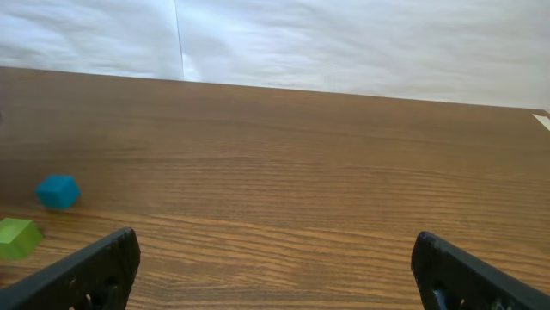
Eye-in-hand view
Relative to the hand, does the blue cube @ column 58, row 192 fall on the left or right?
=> Left
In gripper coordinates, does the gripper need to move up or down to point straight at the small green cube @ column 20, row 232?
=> Down
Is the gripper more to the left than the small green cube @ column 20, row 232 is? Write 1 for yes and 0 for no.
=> 0
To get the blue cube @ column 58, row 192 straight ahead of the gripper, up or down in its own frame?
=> Down
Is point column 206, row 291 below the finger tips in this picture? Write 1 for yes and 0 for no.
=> 1
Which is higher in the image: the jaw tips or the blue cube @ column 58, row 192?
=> The blue cube @ column 58, row 192
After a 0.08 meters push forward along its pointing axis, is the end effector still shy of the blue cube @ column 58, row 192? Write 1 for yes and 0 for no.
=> 1
